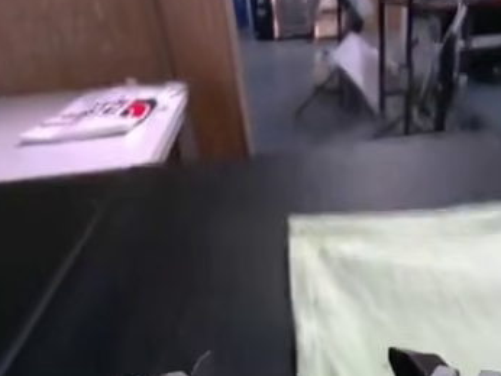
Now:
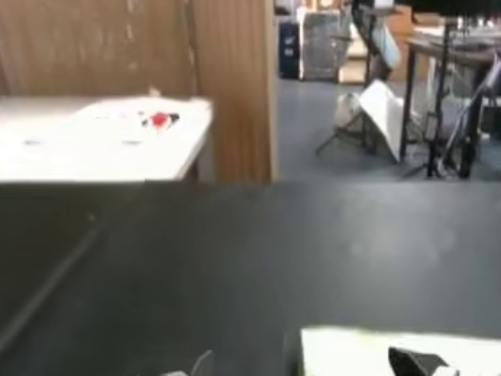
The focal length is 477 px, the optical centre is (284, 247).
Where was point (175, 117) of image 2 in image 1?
[153, 104]
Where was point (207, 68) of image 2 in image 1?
[177, 44]
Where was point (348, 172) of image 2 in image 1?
[328, 134]
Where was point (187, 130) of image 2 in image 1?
[165, 115]
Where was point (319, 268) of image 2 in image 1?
[279, 225]
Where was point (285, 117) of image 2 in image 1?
[264, 81]
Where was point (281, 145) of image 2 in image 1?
[262, 110]
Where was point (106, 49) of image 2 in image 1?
[79, 41]
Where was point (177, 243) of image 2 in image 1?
[164, 217]
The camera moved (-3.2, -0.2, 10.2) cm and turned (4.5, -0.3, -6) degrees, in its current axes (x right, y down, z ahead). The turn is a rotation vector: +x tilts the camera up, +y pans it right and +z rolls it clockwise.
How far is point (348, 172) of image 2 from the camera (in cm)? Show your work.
Same point in image 1: (328, 134)
Lens distortion: small
With the camera's turn undone = (328, 134) rotated by (-4.5, 0.3, 6) degrees = (339, 178)
Parallax in x = 339 - 348 = -9 px, too small to triangulate
Depth ~ 304.5 cm
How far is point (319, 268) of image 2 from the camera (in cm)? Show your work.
Same point in image 1: (279, 225)
Lens distortion: small
With the camera's turn undone = (279, 225) rotated by (-4.5, 0.3, 6) degrees = (282, 262)
Parallax in x = 282 - 319 = -37 px
Pixels from centre = 282 - 284 = -2 px
Depth = (focal length * move right - pixels from centre * move ahead) / parallax = (477 * (-3.2) - (-2) * 10.2) / (-37) = (-1526.4 - (-20.4)) / (-37) = -1506 / (-37) = 40.7 cm
